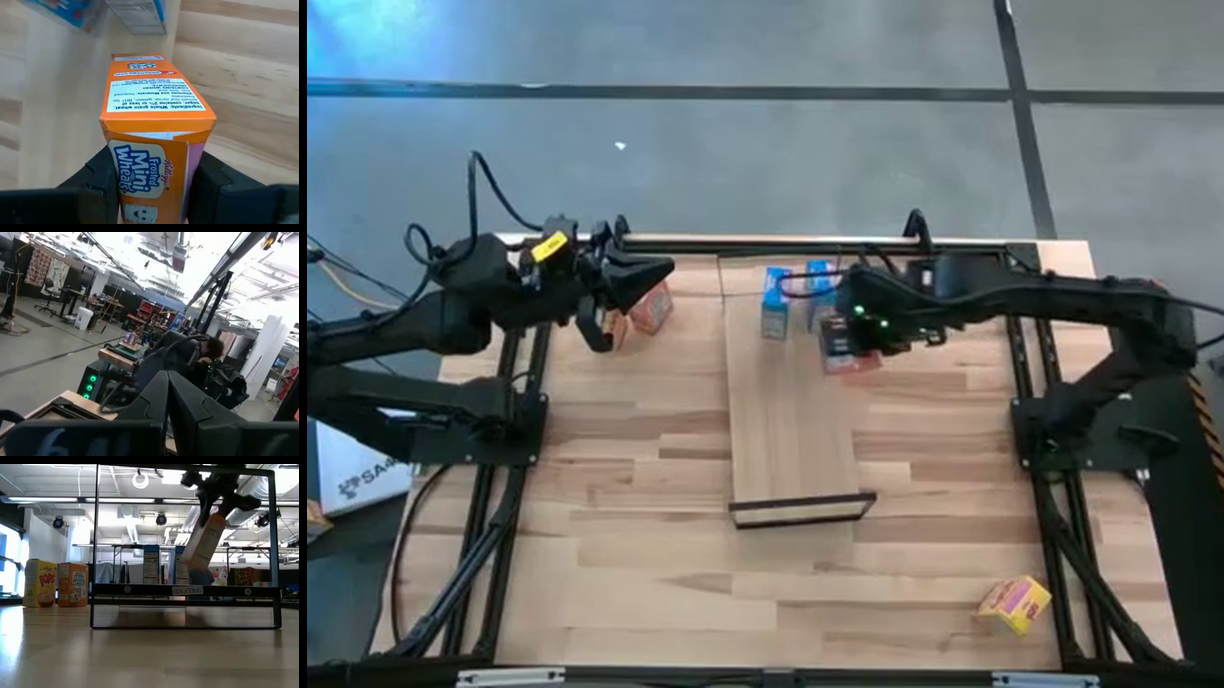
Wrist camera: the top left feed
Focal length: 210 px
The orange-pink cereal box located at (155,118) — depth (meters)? 0.065 meters
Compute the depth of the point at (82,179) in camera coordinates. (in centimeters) 6.3 centimeters
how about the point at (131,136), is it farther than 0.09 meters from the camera No
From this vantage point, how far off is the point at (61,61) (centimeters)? 26.9 centimeters
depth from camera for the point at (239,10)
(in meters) 0.271 meters
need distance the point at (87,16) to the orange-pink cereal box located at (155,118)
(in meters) 0.192 meters
